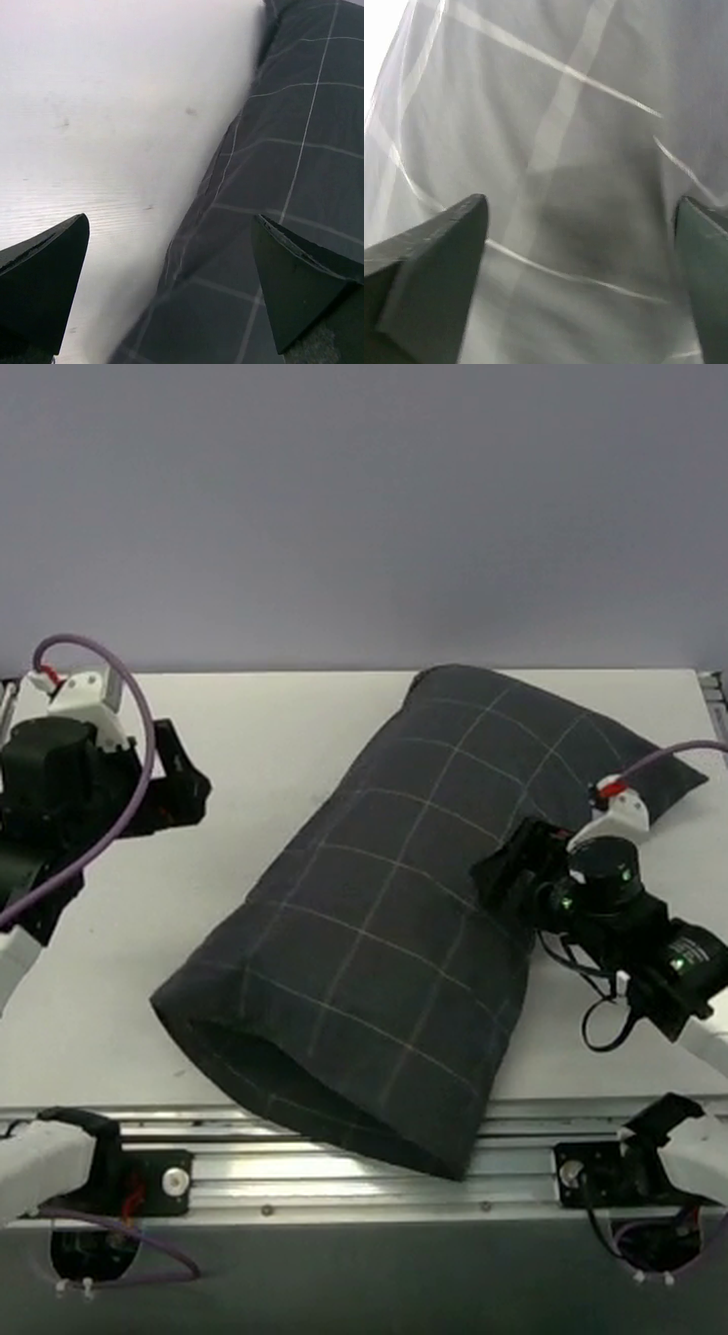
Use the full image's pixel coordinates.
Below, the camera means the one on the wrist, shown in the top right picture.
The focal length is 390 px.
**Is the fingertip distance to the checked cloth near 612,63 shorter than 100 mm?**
Yes

